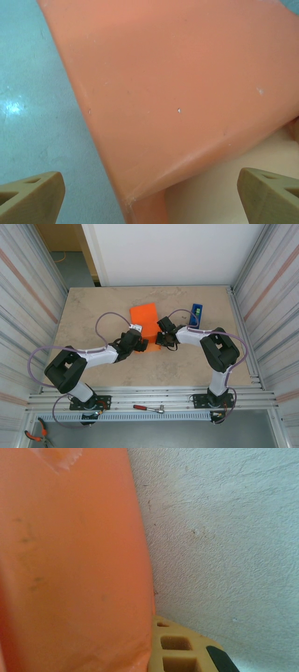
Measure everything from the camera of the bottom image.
distance camera to the spot at pixel (x=281, y=477)	0.068 m.
farther from viewpoint the spot at pixel (x=83, y=608) vs the spot at pixel (x=174, y=626)	The spot at pixel (x=174, y=626).
the spot at pixel (x=224, y=491) depth (from camera)	0.075 m.
the spot at pixel (x=189, y=568) observed depth	0.086 m.
the spot at pixel (x=199, y=650) distance from lens	0.061 m.
the spot at pixel (x=264, y=506) distance to camera	0.071 m.
measured distance the spot at pixel (x=174, y=626) to the spot at pixel (x=83, y=608)	0.043 m.
